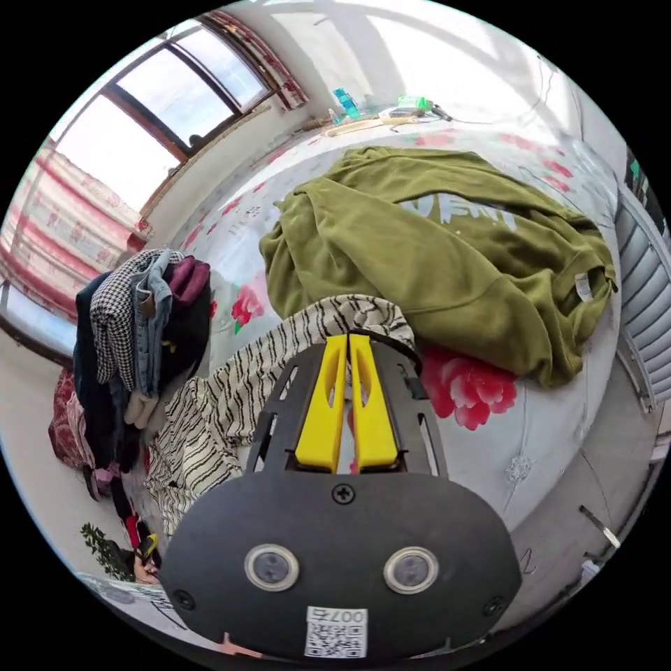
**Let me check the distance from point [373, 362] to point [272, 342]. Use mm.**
Roughly 230mm in a straight line.

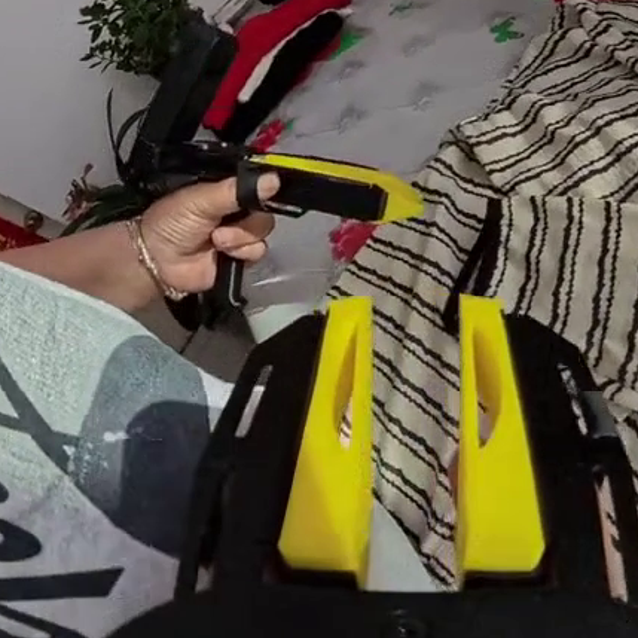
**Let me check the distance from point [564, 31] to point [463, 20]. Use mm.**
Roughly 176mm in a straight line.

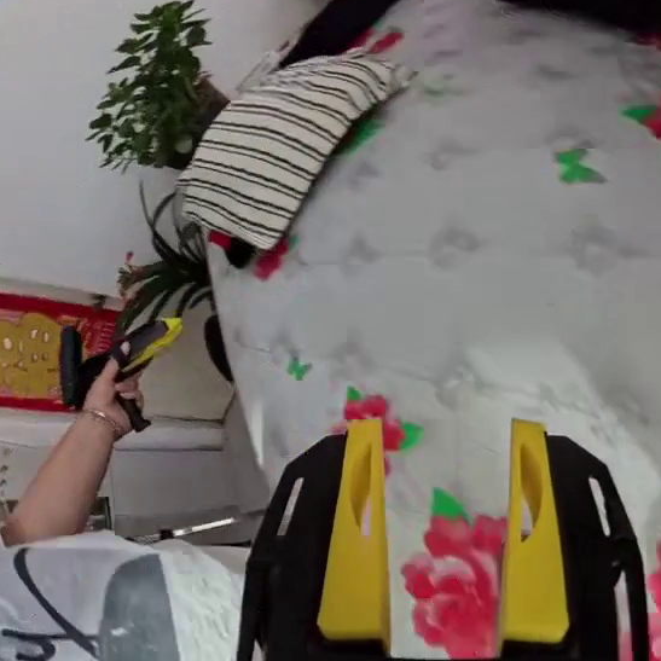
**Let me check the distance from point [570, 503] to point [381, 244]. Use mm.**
Roughly 300mm in a straight line.

